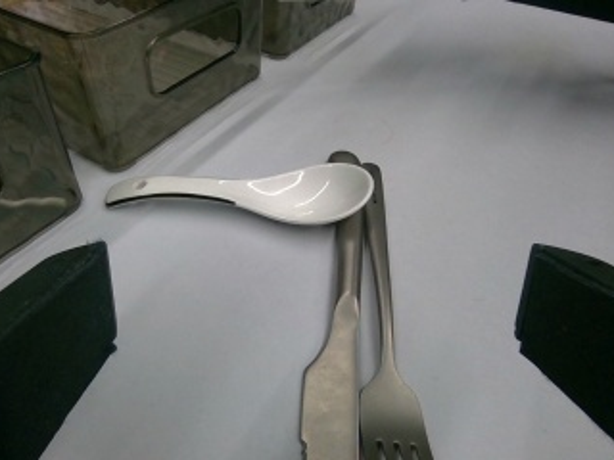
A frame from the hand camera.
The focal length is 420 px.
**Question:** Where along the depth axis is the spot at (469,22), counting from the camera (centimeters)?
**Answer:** 44.0 centimeters.

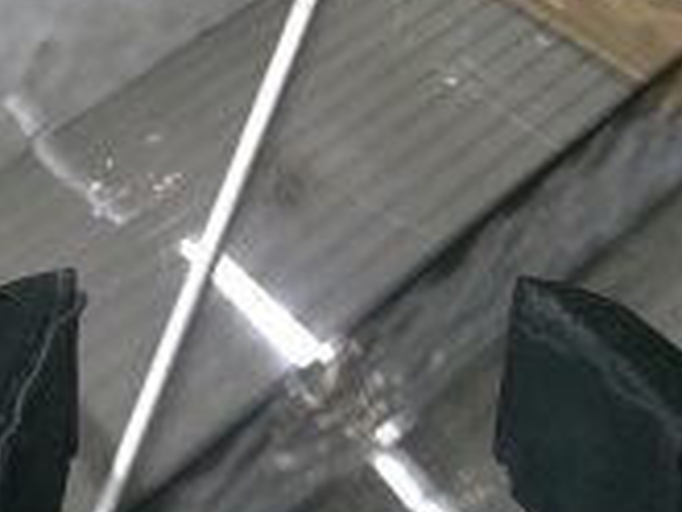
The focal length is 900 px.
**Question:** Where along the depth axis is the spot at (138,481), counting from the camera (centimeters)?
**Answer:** 23.4 centimeters.

